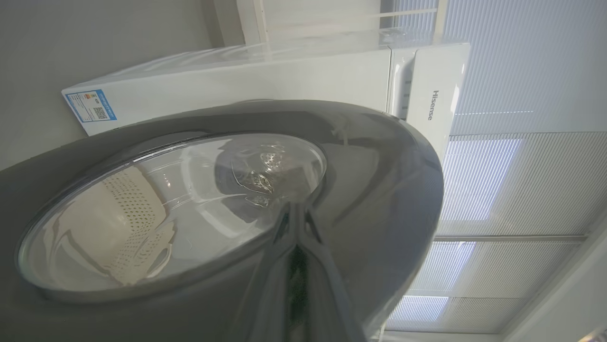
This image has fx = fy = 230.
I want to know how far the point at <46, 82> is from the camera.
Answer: around 42 cm
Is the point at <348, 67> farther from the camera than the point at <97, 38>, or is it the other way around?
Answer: the point at <97, 38>
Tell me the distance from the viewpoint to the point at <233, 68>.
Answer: around 39 cm
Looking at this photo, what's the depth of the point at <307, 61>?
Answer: around 38 cm
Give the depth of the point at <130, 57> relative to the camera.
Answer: around 57 cm
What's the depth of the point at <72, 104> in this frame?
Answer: around 47 cm
